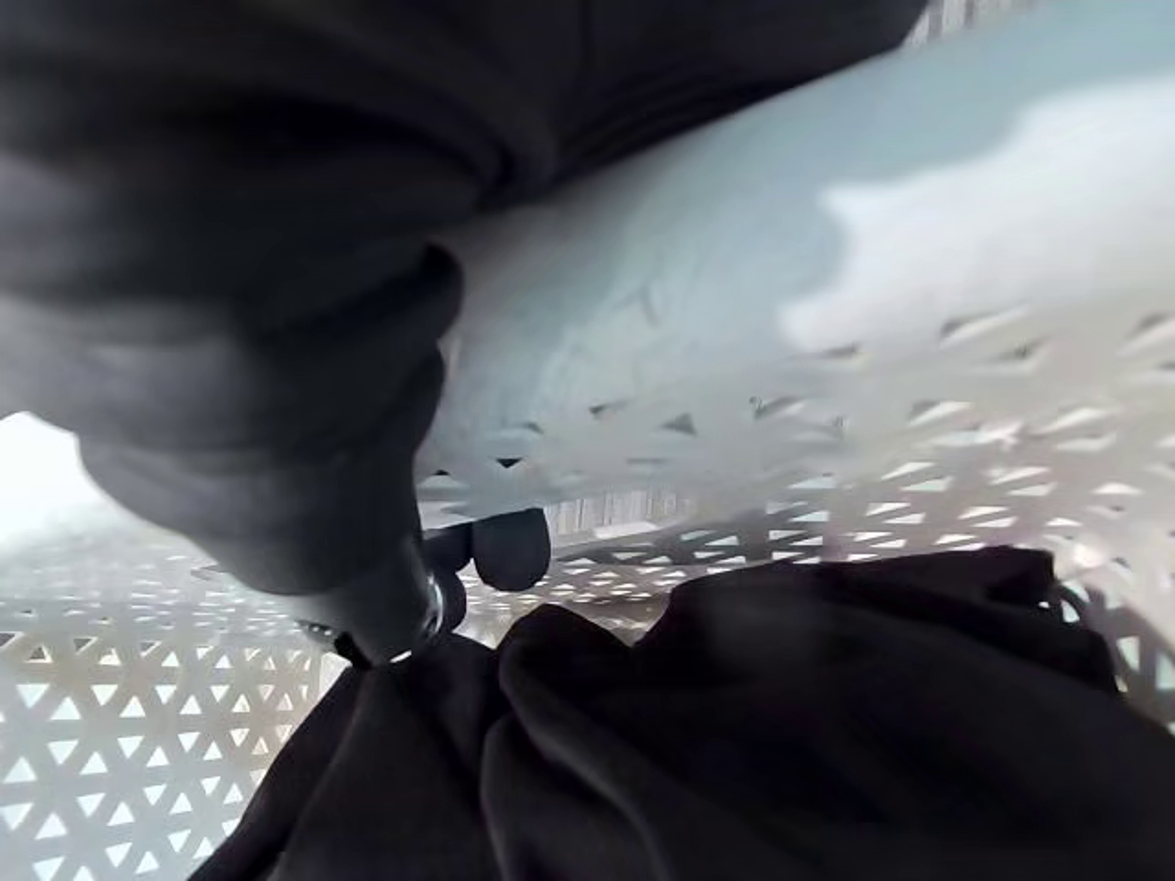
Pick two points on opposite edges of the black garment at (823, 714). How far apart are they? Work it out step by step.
True size ~ 17.4 cm
Opposite edges: (313, 714), (1135, 714)
Size in the image = 1135 - 313 = 822 px
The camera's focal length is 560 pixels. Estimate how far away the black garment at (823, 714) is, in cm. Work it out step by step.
Distance from the camera = focal length * true size / size in the image = 560 * 17.4 / 822 = 11.9 cm
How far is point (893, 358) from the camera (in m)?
0.06
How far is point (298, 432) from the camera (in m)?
0.05
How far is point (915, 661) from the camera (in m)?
0.12
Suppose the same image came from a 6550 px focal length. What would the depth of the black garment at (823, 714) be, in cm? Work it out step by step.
Distance from the camera = focal length * true size / size in the image = 6550 * 17.4 / 822 = 138.6 cm
